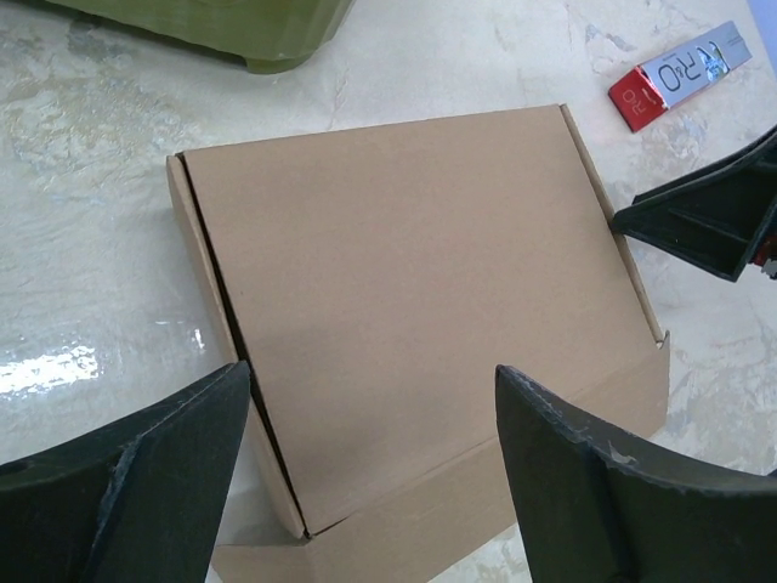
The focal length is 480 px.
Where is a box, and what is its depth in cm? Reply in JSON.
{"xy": [657, 85], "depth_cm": 42.0}
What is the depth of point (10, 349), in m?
0.225
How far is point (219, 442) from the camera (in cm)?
12.1
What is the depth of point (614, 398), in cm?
29.3
